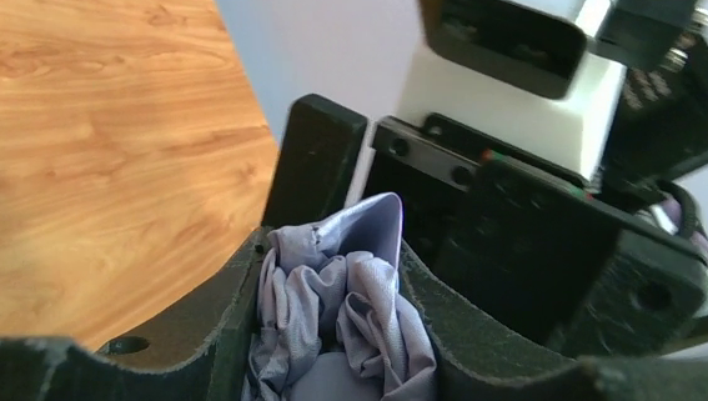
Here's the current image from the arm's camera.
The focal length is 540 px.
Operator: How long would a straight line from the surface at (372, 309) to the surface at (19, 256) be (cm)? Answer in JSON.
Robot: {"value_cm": 40.9}
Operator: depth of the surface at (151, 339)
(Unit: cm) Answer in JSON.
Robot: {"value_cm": 7.7}
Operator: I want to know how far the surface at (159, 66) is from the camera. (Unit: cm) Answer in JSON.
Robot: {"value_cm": 64.0}
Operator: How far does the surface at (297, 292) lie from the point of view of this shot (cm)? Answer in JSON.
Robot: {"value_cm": 10.1}
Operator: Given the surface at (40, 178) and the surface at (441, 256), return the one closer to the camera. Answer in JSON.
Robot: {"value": "surface at (441, 256)"}
